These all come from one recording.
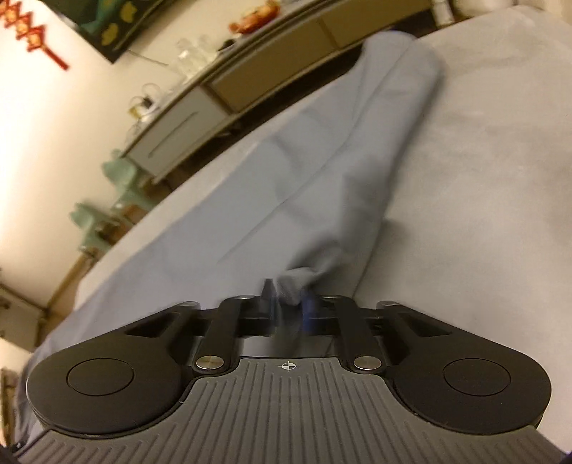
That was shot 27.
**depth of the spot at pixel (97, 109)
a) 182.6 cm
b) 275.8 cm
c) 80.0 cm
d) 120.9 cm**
d) 120.9 cm

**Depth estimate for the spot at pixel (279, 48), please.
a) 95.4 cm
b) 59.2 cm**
a) 95.4 cm

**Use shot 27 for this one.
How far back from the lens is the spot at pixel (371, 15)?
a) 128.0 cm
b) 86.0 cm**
b) 86.0 cm

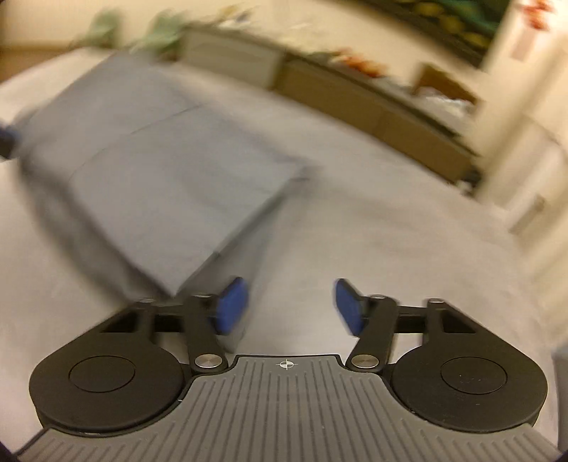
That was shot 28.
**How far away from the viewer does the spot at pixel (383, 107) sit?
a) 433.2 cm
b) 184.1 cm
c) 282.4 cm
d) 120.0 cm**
d) 120.0 cm

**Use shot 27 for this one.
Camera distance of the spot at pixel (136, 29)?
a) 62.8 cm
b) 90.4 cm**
b) 90.4 cm

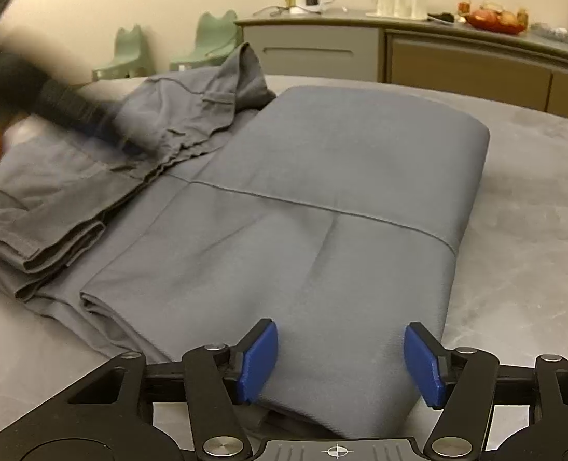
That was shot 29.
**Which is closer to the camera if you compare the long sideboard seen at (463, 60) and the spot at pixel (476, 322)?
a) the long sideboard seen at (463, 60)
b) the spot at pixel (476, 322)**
b) the spot at pixel (476, 322)

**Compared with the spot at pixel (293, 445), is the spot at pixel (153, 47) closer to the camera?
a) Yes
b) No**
b) No

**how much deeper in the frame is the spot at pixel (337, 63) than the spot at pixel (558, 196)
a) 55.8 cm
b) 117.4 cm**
b) 117.4 cm

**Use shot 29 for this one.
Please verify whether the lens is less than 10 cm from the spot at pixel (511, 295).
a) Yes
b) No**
b) No

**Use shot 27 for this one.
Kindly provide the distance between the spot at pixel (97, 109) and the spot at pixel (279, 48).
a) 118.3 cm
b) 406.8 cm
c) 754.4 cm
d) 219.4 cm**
a) 118.3 cm

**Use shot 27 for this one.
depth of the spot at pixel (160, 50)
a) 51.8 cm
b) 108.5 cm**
b) 108.5 cm

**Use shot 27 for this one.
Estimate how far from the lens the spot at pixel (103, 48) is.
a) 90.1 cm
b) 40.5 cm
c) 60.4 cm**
a) 90.1 cm

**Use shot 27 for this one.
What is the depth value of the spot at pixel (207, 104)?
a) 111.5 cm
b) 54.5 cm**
a) 111.5 cm

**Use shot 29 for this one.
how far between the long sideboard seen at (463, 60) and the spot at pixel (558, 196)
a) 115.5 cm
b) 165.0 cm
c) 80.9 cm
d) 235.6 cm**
a) 115.5 cm

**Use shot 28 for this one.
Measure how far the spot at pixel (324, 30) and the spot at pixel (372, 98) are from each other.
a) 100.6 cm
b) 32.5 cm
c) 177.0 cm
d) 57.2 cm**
d) 57.2 cm

